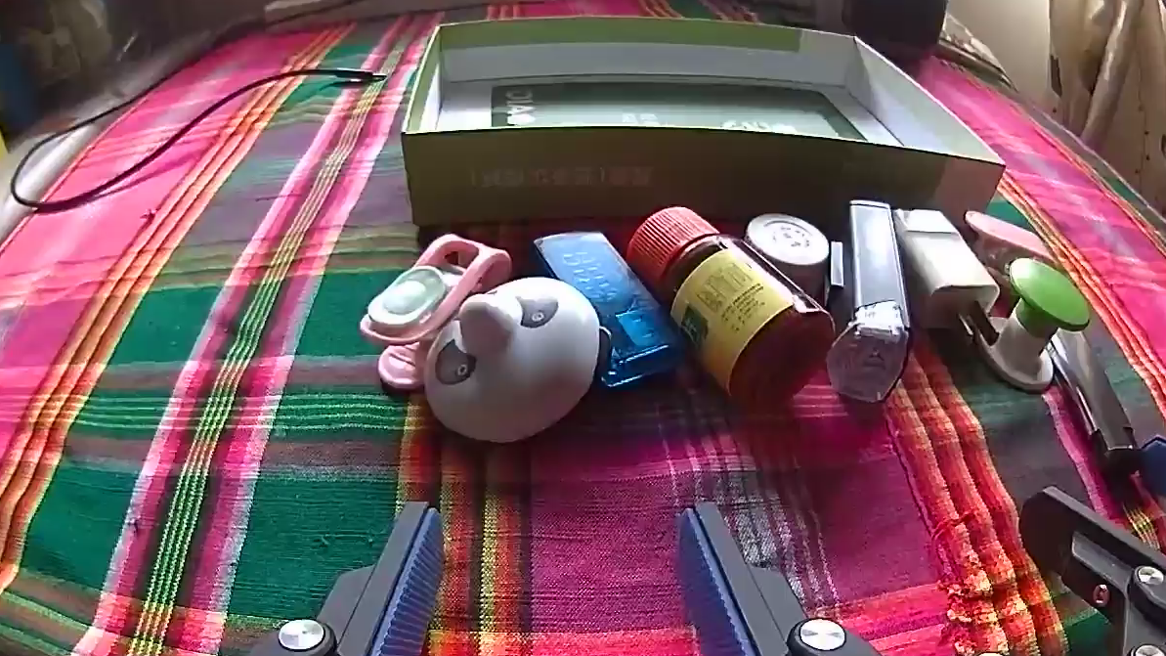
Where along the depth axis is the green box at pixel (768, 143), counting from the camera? 18.6 cm.
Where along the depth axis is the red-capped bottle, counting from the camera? 13.2 cm.
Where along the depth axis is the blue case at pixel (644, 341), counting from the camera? 14.5 cm.
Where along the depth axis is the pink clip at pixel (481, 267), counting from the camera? 15.8 cm.
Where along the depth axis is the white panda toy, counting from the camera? 13.6 cm.
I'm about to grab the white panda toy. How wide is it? 3.4 cm.
